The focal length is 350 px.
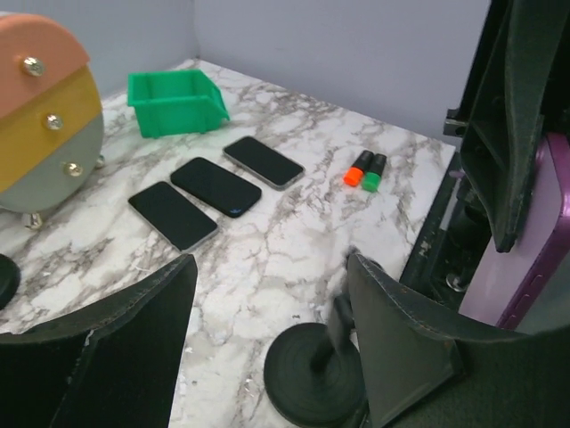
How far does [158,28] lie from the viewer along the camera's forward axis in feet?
2.71

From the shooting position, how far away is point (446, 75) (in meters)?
0.69

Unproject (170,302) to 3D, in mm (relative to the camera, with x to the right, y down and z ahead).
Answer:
(-39, 28, 116)

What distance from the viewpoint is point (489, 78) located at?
0.583 ft

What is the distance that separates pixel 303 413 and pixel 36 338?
0.34m

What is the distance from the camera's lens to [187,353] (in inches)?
15.48

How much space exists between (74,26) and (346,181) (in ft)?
1.96

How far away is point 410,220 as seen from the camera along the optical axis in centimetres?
56.5

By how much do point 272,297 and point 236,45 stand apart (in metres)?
0.71

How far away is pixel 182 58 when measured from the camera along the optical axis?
930 millimetres

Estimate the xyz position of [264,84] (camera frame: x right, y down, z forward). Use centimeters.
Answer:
(-5.7, -33.2, 86.3)

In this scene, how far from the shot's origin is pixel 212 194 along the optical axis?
0.56m

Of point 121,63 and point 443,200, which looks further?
point 121,63

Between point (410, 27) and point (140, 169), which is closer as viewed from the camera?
point (140, 169)

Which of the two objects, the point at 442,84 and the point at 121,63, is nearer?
the point at 442,84

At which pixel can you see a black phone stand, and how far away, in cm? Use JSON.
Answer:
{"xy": [307, 374], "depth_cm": 37.1}

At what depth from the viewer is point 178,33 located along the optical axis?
2.895 ft

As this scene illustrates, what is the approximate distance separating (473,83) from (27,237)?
567 mm
